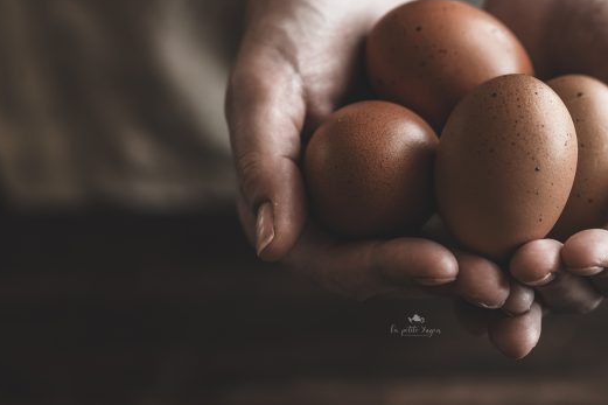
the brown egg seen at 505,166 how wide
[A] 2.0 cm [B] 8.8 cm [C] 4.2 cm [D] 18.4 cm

[C] 4.2 cm

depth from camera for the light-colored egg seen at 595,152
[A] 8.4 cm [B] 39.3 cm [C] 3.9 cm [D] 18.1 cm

[B] 39.3 cm

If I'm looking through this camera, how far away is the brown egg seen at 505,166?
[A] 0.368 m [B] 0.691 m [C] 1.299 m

[A] 0.368 m

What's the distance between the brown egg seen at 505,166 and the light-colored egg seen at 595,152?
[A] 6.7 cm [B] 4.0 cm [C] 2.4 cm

[B] 4.0 cm

